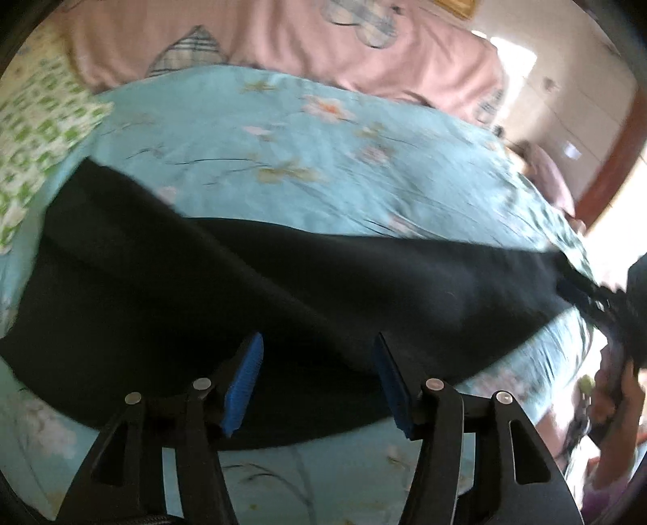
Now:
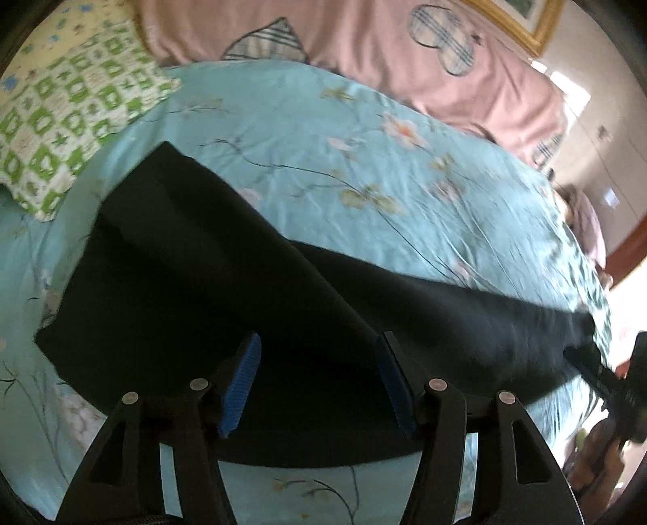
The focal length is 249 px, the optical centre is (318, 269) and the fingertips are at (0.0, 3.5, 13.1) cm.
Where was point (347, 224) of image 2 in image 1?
[262, 199]
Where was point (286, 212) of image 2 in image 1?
[202, 200]
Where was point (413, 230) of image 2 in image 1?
[336, 194]
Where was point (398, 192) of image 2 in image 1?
[319, 163]
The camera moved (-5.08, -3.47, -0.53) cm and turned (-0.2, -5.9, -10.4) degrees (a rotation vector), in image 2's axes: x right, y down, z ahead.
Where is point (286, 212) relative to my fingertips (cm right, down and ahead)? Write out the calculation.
In image 1: (202, 200)
Lens distortion: too large to triangulate
Depth by eye ≈ 25.4 cm
Right of the camera ≈ -3.3 cm
Down from the camera ≈ -6.0 cm
Offset = (right, down, depth) - fingertips = (-3.3, -6.0, 25.4) - (0.0, 3.5, 13.1) = (-3.3, -9.5, 12.3) cm
If I closed now, would that point be between the fingertips? no
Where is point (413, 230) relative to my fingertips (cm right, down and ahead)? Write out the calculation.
In image 1: (336, 194)
Lens distortion: too large to triangulate
Depth by eye ≈ 29.0 cm
Right of the camera ≈ 11.7 cm
Down from the camera ≈ -4.9 cm
Offset = (right, down, depth) - fingertips = (11.7, -4.9, 29.0) - (0.0, 3.5, 13.1) = (11.7, -8.4, 15.9) cm
If I closed now, would that point be between the fingertips? no
